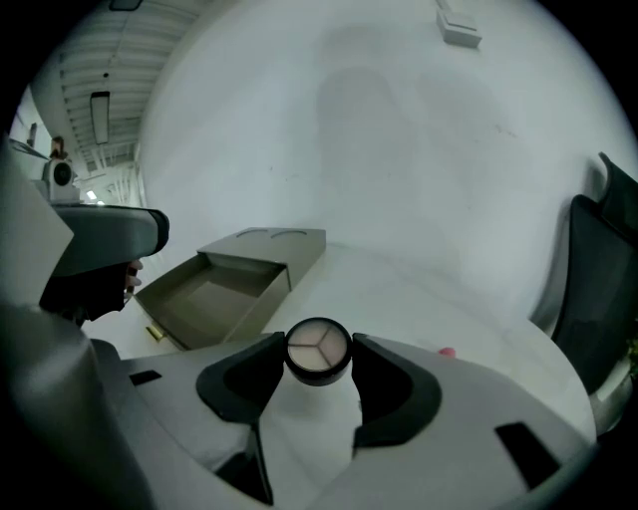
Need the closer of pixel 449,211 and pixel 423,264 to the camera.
pixel 449,211
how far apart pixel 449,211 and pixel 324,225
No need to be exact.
about 29 cm
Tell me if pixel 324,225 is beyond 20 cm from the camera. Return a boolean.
true
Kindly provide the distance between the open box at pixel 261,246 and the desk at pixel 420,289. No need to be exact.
about 30 cm
